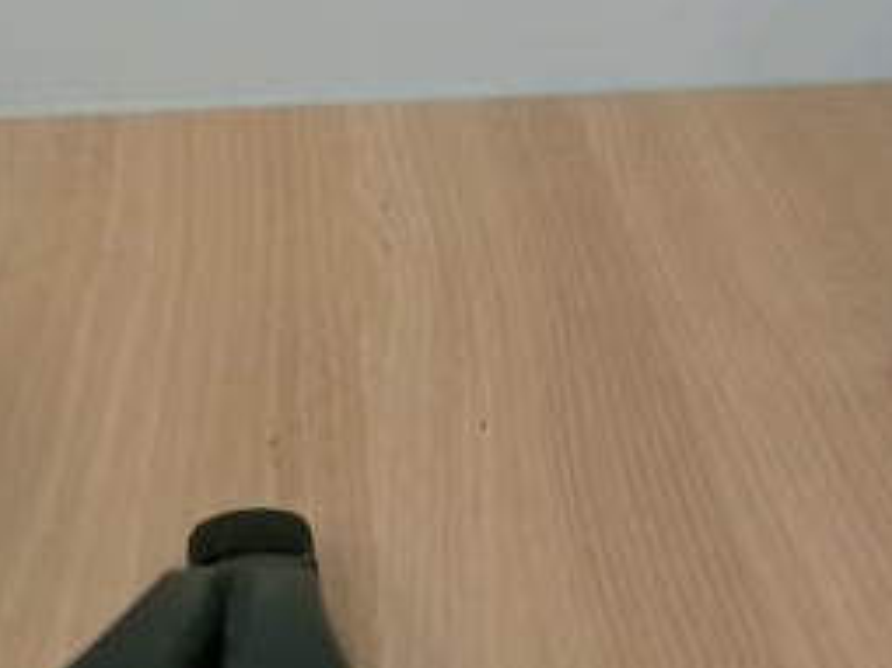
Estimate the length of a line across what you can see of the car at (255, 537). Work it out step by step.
Actual size ≈ 2.6 cm
Edge pixels: (191, 535), (313, 539)
Apparent size = √((313 − 191)² + (539 − 535)²) = 122 px
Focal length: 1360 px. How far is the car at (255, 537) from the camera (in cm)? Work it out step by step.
Depth = focal length × actual size ÷ apparent size = 1360 × 2.6 ÷ 122 = 29.0 cm
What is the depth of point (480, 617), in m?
0.29
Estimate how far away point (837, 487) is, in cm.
31.9
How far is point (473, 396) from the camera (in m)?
0.35
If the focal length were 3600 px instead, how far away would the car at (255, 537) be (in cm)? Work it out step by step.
Depth = focal length × actual size ÷ apparent size = 3600 × 2.6 ÷ 122 = 76.7 cm
